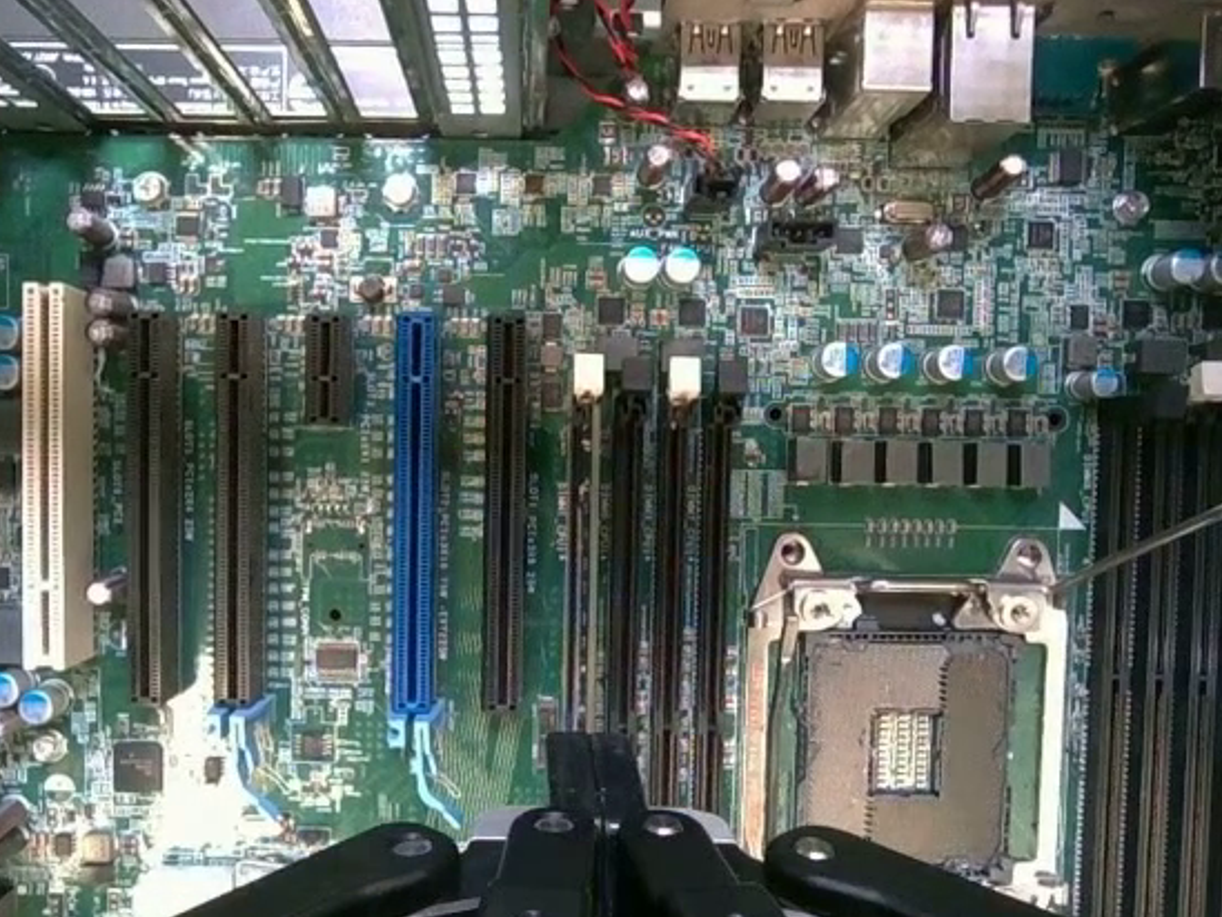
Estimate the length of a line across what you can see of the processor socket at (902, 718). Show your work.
True size ≈ 7.8 cm
Edge pixels: (741, 716), (1064, 722)
Size in the image = √((1064 - 741)² + (722 - 716)²) = 323 px
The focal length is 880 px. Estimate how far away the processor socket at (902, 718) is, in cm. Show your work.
Depth = focal length × true size / size in the image = 880 × 7.8 / 323 = 21.3 cm
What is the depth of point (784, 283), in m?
0.204
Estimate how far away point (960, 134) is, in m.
0.182
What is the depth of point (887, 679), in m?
0.205
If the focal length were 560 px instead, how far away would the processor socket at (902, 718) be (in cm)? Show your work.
Depth = focal length × true size / size in the image = 560 × 7.8 / 323 = 13.5 cm
